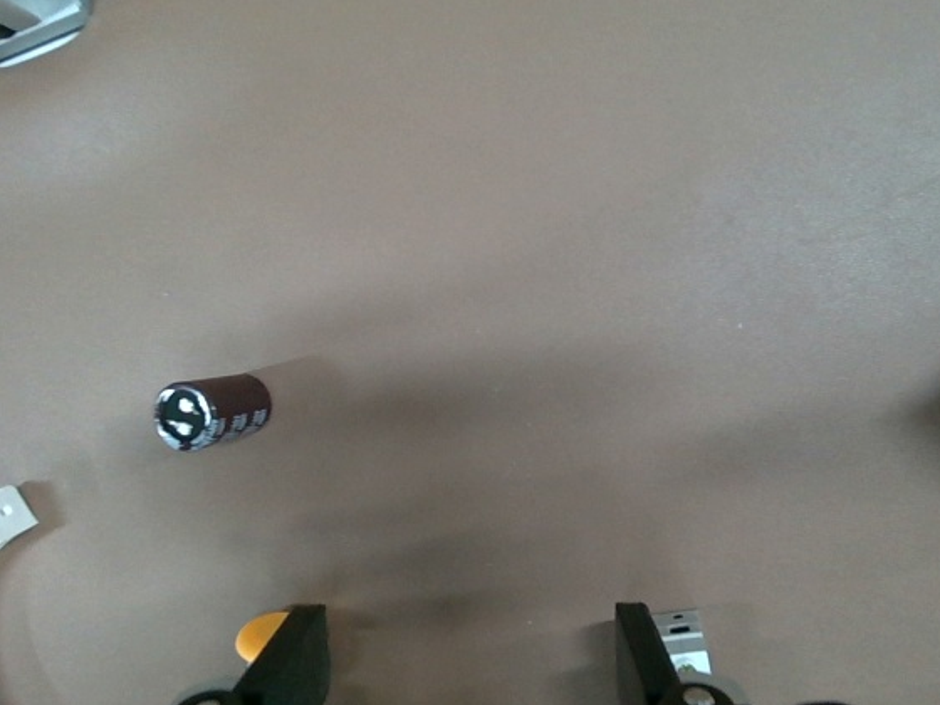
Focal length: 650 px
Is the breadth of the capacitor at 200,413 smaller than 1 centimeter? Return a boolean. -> False
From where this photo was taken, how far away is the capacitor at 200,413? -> 27.3 centimeters.
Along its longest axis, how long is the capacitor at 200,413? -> 5.0 centimeters.
